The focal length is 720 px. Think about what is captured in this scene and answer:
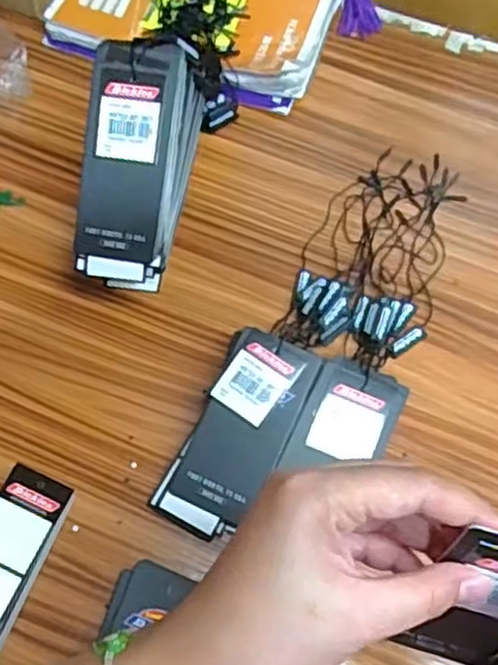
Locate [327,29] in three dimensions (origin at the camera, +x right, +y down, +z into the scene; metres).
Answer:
(0.058, -0.229, 0.574)

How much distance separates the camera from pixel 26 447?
16.48 inches

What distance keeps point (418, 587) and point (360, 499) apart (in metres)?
0.040

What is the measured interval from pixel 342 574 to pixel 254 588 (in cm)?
3.1

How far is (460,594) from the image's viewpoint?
25.6cm

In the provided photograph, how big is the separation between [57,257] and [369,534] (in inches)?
11.82

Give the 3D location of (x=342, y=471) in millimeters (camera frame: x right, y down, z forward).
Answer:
(32, 48, 249)

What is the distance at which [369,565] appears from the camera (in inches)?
11.27

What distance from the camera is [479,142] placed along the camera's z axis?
0.554m

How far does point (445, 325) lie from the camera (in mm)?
477

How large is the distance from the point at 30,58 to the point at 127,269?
221 millimetres

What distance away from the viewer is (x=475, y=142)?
1.817 ft

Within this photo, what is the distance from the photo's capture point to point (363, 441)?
0.420 m

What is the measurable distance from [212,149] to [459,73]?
0.207m

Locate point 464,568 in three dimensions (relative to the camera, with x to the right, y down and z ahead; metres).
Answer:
(0.077, 0.085, 0.259)

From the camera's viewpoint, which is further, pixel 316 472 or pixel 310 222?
pixel 310 222

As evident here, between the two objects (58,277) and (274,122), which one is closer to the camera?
(58,277)

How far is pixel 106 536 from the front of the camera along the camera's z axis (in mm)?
402

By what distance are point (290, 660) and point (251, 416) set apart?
7.54 inches

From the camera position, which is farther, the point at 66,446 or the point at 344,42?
the point at 344,42

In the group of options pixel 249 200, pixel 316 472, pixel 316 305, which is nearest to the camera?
pixel 316 472

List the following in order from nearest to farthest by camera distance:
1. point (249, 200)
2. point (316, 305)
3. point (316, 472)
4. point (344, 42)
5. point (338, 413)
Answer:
point (316, 472)
point (338, 413)
point (316, 305)
point (249, 200)
point (344, 42)

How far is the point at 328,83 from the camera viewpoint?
1.865 ft
